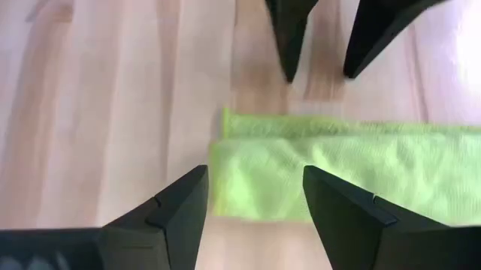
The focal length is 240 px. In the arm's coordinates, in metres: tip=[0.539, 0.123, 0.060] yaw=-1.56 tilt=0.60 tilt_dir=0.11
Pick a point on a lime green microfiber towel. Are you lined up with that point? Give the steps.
Lime green microfiber towel: at (411, 162)
Going straight down, the gripper lands at: (262, 182)
Error right in the image ≈ 0.101 m
Error up in the image ≈ 0.013 m
Image right, in the arm's axes = (cos(yaw), sin(yaw)) = (cos(-1.56), sin(-1.56)) = (0.011, -1.000)
Image up, in the arm's axes = (-sin(yaw), cos(yaw)) = (1.000, 0.011)
Move = error right × image right + error up × image up = 0.101 × (0.011, -1.000) + 0.013 × (1.000, 0.011) = (0.014, -0.101) m
Goal = tip + move = (0.539, 0.123) + (0.014, -0.101) = (0.553, 0.022) m
Length of the move = √(0.014² + (-0.101)²) = 0.102 m
Lined up (within 0.02 m)? 0.102 ≥ 0.02, so no
